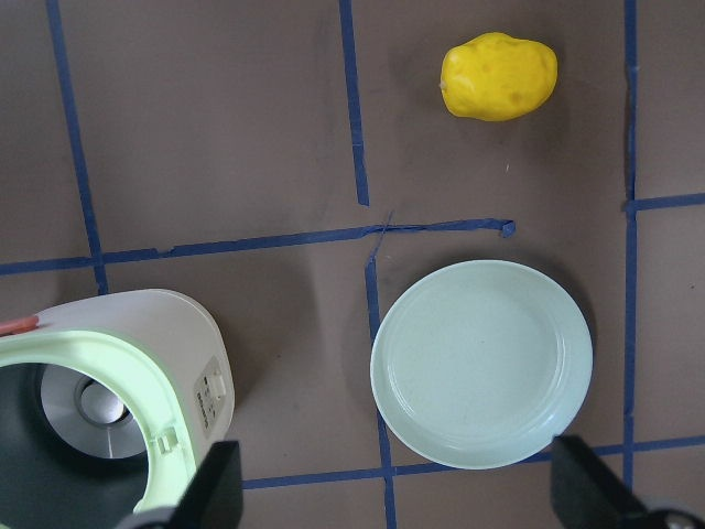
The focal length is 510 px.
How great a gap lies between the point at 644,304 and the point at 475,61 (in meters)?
0.276

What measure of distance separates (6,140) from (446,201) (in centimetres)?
38.7

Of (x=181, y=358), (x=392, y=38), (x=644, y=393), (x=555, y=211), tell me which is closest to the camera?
(x=181, y=358)

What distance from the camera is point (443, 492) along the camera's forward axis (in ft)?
1.665

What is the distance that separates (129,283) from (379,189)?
24.3 cm

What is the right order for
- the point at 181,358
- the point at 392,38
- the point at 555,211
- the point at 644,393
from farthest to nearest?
the point at 644,393
the point at 555,211
the point at 392,38
the point at 181,358

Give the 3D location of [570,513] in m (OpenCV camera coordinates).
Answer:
(0.055, 0.066, 0.133)

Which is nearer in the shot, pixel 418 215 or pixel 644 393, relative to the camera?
pixel 418 215

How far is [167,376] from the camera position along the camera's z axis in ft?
1.040

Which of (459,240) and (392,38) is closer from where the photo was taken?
(392,38)

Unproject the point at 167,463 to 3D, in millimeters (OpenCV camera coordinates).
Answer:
(-117, 124, 312)

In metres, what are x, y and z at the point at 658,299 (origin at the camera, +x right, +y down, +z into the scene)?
(0.277, 0.035, 0.471)

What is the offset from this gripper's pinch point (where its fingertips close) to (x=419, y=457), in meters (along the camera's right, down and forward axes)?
(0.048, 0.134, 0.341)

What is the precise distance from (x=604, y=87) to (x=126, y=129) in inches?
16.21

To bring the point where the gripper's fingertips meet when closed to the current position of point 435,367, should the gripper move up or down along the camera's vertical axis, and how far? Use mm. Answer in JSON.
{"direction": "down", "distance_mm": 39}

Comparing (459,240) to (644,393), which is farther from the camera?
(644,393)

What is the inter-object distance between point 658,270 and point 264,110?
382 mm

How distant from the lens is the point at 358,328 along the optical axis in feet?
1.557

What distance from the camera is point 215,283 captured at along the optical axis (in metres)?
0.465

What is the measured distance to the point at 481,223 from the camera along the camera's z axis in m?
0.456

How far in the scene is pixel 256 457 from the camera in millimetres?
498

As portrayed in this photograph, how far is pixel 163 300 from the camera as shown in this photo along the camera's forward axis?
408mm

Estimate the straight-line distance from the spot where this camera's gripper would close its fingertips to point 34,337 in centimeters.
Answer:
24.8

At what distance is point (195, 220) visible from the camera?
0.454m

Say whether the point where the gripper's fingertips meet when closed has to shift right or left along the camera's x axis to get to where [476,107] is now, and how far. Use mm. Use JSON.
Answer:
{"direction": "right", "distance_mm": 80}

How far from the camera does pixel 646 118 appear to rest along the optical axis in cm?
44.0

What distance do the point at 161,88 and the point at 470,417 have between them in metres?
0.406
